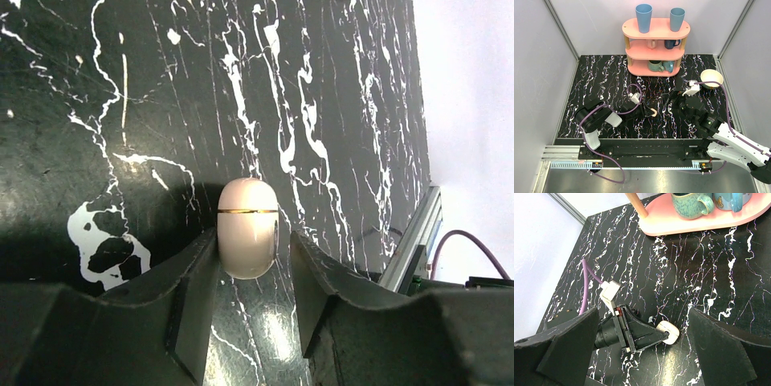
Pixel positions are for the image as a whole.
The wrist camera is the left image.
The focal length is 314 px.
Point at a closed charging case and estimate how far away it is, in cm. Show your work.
Position in the image: (249, 229)
Opposite edges: (248, 177), (248, 279)
Apparent size = 279 - 177 = 102 px
True size ≈ 4.3 cm
Depth = focal length · true size / apparent size = 314 · 4.3 / 102 = 13.2 cm
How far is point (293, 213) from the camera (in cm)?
21.3
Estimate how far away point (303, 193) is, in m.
0.224
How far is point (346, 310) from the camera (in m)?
0.057
